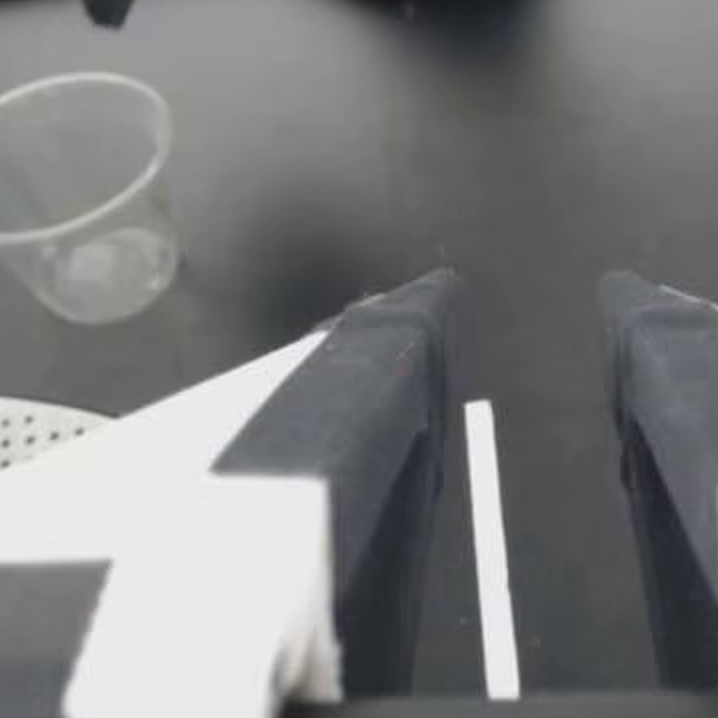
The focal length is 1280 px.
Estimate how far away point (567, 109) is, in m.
0.58
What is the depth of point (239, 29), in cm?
64.7
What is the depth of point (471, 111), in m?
0.59
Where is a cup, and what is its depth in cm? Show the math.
Location: (49, 179)
Opposite edges: (44, 81), (55, 311)
Span in the image = sqrt((55 - 44)^2 + (311 - 81)^2) = 230 px
Physical span ≈ 9.4 cm
Depth = focal length * physical span / span in the image = 1280 * 9.4 / 230 = 52.3 cm
